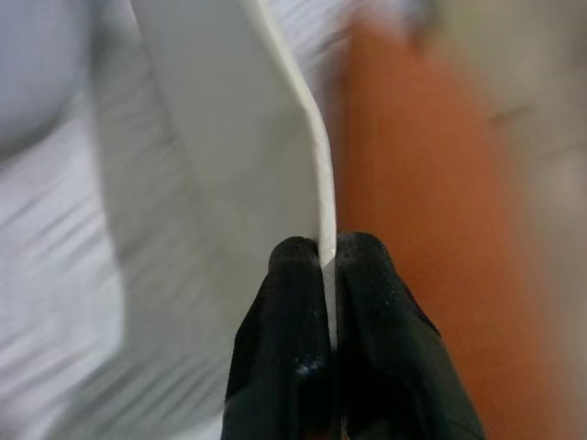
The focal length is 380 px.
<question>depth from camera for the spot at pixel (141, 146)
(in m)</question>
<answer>0.226 m</answer>
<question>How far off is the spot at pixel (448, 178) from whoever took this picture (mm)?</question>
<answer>266 mm</answer>
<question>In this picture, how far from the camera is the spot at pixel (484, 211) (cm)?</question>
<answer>26.8 cm</answer>
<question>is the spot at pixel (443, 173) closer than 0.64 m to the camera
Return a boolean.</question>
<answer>true</answer>
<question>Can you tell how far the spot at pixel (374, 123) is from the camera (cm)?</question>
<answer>28.2 cm</answer>
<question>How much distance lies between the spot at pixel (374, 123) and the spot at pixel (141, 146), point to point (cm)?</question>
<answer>16.6 cm</answer>
